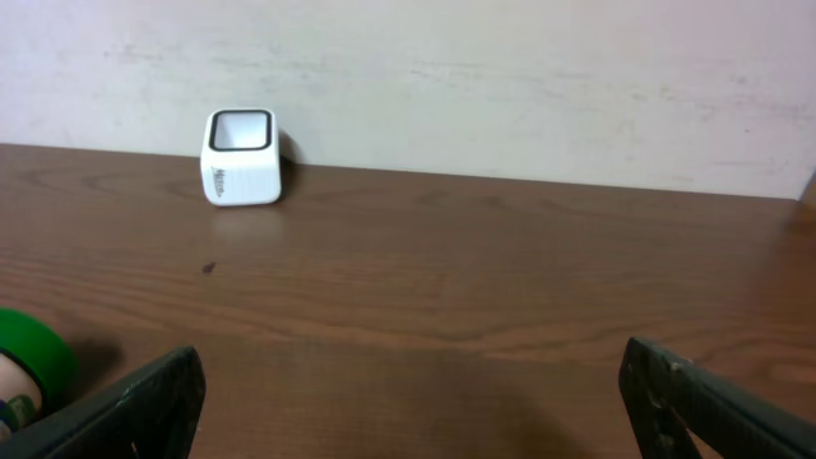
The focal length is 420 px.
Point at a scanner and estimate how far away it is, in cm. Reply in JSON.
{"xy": [242, 157], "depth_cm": 47.7}
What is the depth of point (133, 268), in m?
0.390
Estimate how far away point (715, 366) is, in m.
0.317
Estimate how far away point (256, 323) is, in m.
0.336
